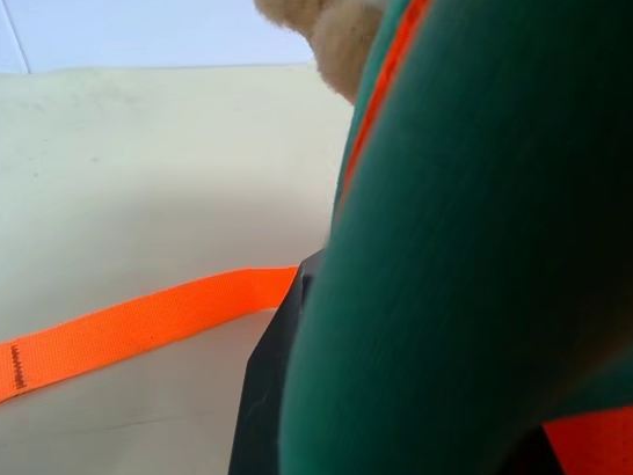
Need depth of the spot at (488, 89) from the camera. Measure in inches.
Roughly 2.1 inches from the viewpoint.

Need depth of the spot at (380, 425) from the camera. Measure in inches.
Roughly 2.4 inches from the viewpoint.

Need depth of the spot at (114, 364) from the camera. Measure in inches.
Roughly 6.3 inches from the viewpoint.

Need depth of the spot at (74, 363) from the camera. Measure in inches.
Roughly 6.3 inches from the viewpoint.

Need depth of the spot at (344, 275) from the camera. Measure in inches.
Roughly 2.5 inches from the viewpoint.

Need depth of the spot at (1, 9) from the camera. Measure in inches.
Roughly 13.7 inches from the viewpoint.

